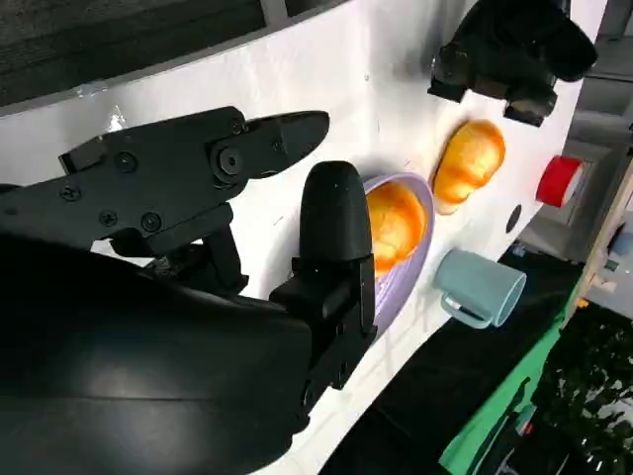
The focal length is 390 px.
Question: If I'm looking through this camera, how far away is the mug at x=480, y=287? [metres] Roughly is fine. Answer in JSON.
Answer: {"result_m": 0.49}

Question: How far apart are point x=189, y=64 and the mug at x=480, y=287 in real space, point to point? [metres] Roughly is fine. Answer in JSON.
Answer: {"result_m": 0.43}

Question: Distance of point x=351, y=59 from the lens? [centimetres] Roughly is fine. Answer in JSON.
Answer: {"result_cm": 25}

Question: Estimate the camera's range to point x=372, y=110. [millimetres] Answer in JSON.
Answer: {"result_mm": 292}

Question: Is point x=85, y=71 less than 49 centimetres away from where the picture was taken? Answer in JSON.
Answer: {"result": false}

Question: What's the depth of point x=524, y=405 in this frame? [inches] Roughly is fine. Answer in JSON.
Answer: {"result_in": 51}

